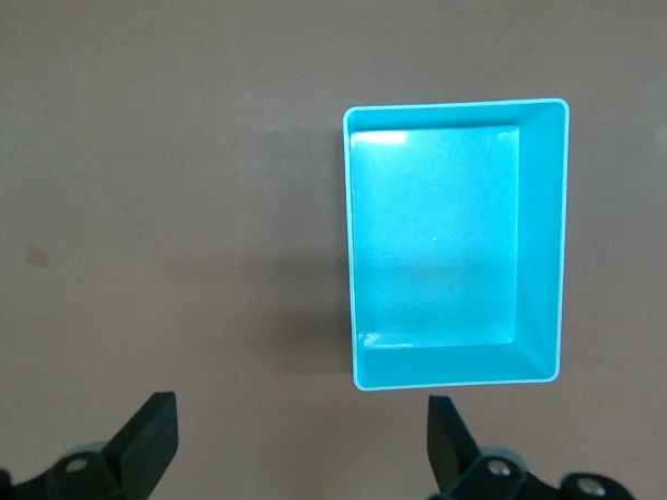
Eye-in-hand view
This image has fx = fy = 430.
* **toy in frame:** false
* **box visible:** true
